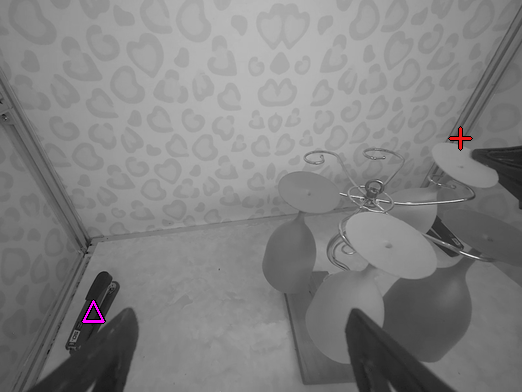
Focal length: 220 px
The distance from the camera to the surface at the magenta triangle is 431 mm.
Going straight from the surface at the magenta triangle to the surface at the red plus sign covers 1108 mm.
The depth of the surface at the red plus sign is 760 mm.
